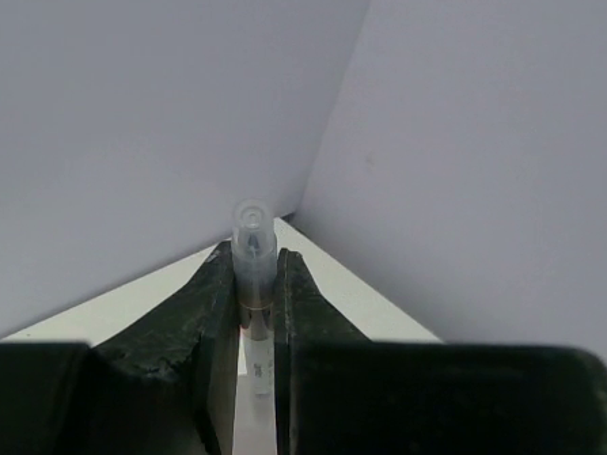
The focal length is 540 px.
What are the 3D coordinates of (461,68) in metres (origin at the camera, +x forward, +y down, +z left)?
(0.469, -0.140, -0.139)

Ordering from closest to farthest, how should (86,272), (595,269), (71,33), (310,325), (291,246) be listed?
(310,325) < (71,33) < (86,272) < (595,269) < (291,246)

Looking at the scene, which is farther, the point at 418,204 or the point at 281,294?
the point at 418,204

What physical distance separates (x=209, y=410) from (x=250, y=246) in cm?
4.3

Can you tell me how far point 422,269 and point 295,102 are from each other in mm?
216

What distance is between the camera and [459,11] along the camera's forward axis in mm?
454

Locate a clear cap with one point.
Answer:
(251,247)

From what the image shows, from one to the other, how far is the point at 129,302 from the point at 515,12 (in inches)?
15.49

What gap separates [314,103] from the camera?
533mm

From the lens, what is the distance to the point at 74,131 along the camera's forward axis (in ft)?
1.070

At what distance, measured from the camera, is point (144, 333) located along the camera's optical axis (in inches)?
3.36

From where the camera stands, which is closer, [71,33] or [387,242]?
[71,33]

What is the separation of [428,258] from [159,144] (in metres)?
0.298

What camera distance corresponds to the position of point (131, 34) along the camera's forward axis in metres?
0.315

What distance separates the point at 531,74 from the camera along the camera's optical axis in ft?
1.432

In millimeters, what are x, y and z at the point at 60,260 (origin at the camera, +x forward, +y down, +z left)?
(386, 24, 180)

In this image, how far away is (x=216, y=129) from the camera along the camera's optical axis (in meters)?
0.436

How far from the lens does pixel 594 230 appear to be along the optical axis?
446 mm
